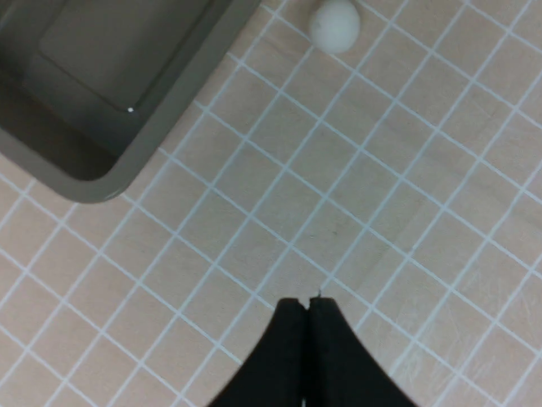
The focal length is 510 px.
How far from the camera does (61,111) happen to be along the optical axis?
1.385 feet

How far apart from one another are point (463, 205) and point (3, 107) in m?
0.346

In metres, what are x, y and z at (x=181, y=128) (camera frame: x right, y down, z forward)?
(-0.072, -0.060, 0.415)

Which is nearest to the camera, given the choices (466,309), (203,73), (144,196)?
(203,73)

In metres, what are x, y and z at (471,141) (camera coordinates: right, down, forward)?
(0.155, -0.049, 0.391)

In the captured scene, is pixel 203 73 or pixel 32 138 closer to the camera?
pixel 203 73

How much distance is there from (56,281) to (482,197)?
1.116 feet

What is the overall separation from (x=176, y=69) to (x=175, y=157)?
0.232ft

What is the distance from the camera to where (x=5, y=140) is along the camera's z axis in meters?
0.331

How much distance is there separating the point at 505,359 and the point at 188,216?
0.265m

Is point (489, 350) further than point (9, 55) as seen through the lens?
No

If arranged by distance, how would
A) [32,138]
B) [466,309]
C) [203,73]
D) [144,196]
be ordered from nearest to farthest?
[203,73]
[32,138]
[466,309]
[144,196]

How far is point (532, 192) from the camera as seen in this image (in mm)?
383

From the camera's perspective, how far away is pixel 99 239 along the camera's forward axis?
0.414 m

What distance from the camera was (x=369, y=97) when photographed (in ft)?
1.317

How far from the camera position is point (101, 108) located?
1.375 ft

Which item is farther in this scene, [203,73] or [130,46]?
[130,46]

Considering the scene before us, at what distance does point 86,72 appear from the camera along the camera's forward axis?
0.423 meters

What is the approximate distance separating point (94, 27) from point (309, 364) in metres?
0.400

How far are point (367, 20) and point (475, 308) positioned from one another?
23.9 cm

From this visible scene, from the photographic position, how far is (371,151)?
1.305ft

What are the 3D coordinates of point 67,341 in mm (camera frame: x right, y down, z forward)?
(-160, 108, 409)

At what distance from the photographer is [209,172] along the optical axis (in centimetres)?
40.9
